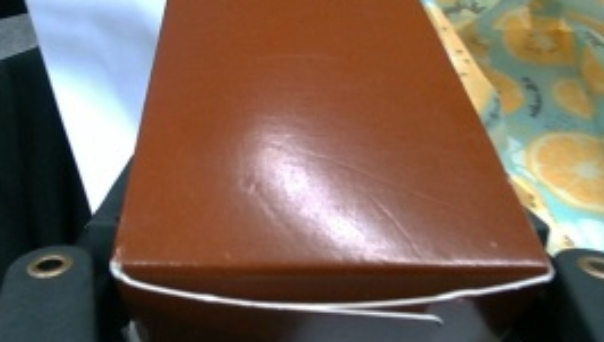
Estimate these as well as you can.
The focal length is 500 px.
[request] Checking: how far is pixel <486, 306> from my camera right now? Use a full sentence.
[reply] As far as I can tell, pixel <486, 306> is 70 mm from the camera.
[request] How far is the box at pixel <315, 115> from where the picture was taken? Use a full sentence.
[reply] The box at pixel <315, 115> has a depth from the camera of 81 mm.
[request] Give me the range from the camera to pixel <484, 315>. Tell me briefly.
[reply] Looking through the camera, pixel <484, 315> is about 71 mm away.
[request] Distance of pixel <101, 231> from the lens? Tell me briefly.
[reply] Measured from the camera, pixel <101, 231> is 73 mm away.
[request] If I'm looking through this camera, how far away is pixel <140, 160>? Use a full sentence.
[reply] Seen from the camera, pixel <140, 160> lies at a depth of 71 mm.
